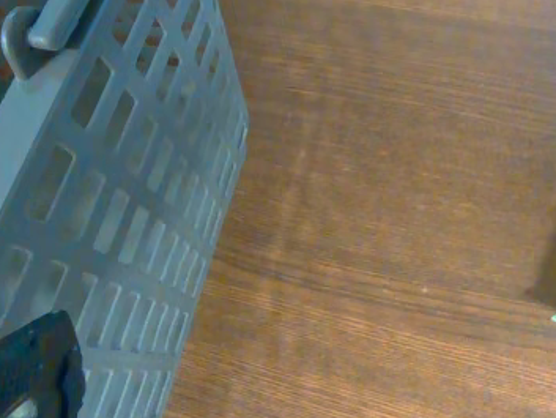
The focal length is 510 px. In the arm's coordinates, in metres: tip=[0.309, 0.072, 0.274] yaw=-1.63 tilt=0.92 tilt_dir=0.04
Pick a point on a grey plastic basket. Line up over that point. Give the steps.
Grey plastic basket: pixel (82, 196)
Spot straight below the gripper: (381, 388)
Error right in the picture ≈ -0.105 m
Error up in the picture ≈ 0.060 m
Picture right, in the arm's axes = (cos(yaw), sin(yaw)) = (cos(-1.63), sin(-1.63)) = (-0.059, -0.998)
Picture up, in the arm's axes = (-sin(yaw), cos(yaw)) = (0.998, -0.059)
Move = error right × picture right + error up × picture up = -0.105 × (-0.059, -0.998) + 0.060 × (0.998, -0.059) = (0.066, 0.101) m
Target = tip + move = (0.309, 0.072) + (0.066, 0.101) = (0.375, 0.173) m
Distance to move = √(0.066² + 0.101²) = 0.121 m
Already lined up (within 0.02 m)? 0.121 ≥ 0.02, so no
